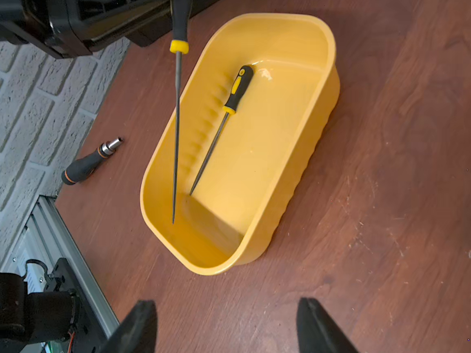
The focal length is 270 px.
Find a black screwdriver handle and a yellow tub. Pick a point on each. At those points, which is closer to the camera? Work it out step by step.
Black screwdriver handle: pixel (242, 80), depth ≈ 34.7 cm
Yellow tub: pixel (218, 237), depth ≈ 31.3 cm
Comparison: 31.3 < 34.7
Closer to the camera: yellow tub
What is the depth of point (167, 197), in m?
0.344
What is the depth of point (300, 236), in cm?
26.6
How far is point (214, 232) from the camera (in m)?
0.318
